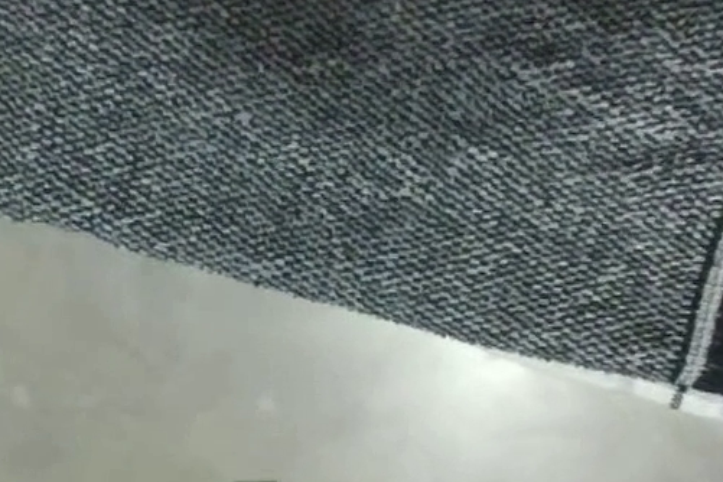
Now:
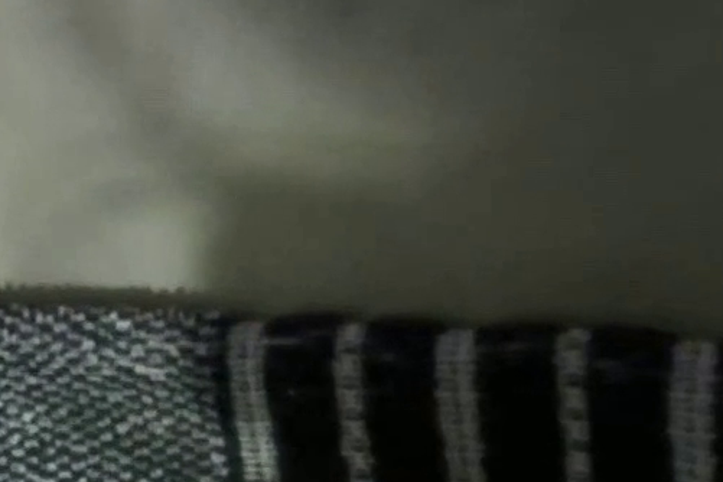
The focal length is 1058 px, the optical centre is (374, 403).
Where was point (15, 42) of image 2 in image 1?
out of view
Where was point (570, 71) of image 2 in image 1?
out of view
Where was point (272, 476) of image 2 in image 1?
out of view
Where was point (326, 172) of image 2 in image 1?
out of view
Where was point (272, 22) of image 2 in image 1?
out of view
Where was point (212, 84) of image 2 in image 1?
out of view
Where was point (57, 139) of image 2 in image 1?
out of view
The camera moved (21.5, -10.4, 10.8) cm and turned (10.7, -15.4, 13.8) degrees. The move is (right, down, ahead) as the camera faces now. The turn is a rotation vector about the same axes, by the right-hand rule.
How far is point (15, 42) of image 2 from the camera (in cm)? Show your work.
In image 1: out of view, so can't triangulate
Estimated depth ≈ 20.3 cm
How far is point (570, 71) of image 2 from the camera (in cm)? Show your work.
In image 1: out of view, so can't triangulate
Estimated depth ≈ 18.0 cm
